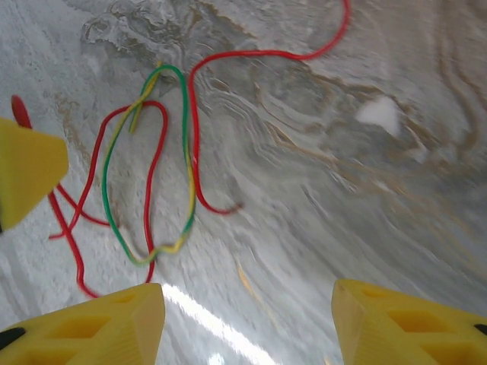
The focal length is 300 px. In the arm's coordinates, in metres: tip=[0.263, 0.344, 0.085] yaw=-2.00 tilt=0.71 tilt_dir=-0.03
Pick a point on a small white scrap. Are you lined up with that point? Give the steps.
Small white scrap: pixel (379, 112)
Where the gripper would land if lowered straight down: (288, 274)
Offset right in the image ~ 0.052 m
Offset up in the image ~ 0.081 m
Image right, in the arm's axes = (cos(yaw), sin(yaw)) = (cos(-2.00), sin(-2.00)) = (-0.416, -0.909)
Image up, in the arm's axes = (-sin(yaw), cos(yaw)) = (0.909, -0.416)
Move = offset right * image right + offset up * image up = 0.052 * (-0.416, -0.909) + 0.081 * (0.909, -0.416) = (0.052, -0.081) m
Goal = tip + move = (0.263, 0.344) + (0.052, -0.081) = (0.315, 0.263) m
Distance to move = sqrt(0.052**2 + (-0.081)**2) = 0.096 m
Lined up (within 0.02 m)? 0.096 >= 0.02, so no
